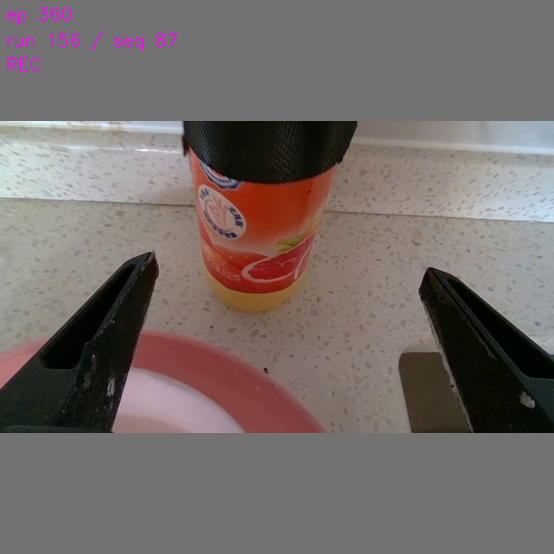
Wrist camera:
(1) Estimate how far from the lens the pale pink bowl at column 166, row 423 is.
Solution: 13.4cm.
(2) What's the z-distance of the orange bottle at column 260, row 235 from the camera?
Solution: 13.3cm.
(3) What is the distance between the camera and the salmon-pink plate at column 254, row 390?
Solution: 14.4cm.
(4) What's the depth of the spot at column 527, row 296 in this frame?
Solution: 22.4cm.
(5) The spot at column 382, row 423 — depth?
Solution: 17.1cm.
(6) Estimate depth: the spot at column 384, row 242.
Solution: 23.8cm.
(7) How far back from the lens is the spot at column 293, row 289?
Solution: 18.8cm.
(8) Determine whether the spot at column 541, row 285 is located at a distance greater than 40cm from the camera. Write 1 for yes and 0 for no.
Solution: 0
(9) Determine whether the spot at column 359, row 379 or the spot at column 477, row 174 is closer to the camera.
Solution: The spot at column 359, row 379.
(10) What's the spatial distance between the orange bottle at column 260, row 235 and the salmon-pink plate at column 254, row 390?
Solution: 6.2cm.
